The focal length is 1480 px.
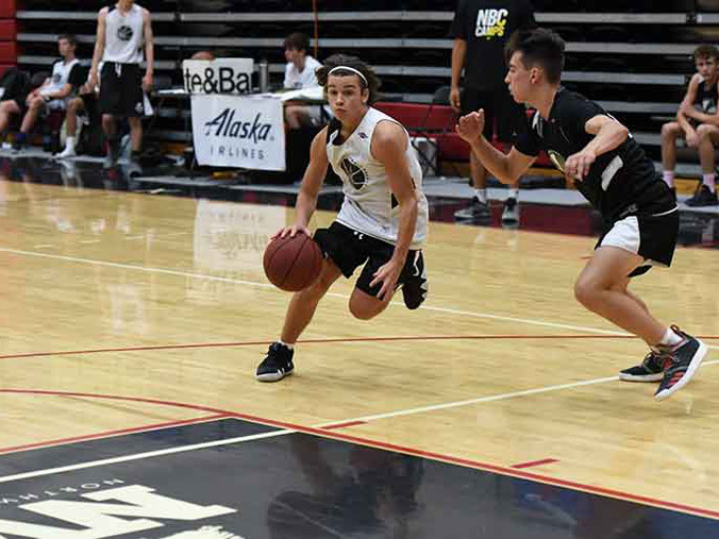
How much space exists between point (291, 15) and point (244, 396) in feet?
41.8

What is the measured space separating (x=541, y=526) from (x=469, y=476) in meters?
0.58

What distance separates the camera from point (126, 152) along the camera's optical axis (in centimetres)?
1898

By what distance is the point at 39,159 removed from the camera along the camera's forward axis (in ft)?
61.1

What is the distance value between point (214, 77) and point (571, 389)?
975 centimetres

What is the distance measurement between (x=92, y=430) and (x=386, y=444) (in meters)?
1.10

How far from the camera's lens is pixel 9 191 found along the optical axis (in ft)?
48.3

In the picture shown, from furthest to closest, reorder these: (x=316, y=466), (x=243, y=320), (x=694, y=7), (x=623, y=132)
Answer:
(x=694, y=7)
(x=243, y=320)
(x=623, y=132)
(x=316, y=466)

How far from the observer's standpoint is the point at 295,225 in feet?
20.4

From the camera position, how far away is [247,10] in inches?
745

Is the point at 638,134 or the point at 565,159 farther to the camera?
the point at 638,134

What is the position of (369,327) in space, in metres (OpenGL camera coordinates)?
(0.05, -0.30, -7.68)

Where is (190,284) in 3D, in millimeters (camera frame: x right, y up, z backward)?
(-1027, -91, -9035)

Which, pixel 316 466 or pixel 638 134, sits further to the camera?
pixel 638 134

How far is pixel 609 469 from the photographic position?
489cm

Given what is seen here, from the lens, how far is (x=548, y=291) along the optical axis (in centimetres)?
876

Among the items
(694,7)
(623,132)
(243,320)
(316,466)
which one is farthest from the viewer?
(694,7)

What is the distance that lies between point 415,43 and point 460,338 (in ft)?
33.2

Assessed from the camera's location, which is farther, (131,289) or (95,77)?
(95,77)

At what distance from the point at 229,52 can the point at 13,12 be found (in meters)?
4.64

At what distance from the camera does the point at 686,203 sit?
13.3 m

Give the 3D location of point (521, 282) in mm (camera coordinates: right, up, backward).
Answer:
(1004, -79, -9127)

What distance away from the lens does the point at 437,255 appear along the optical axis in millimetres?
10349
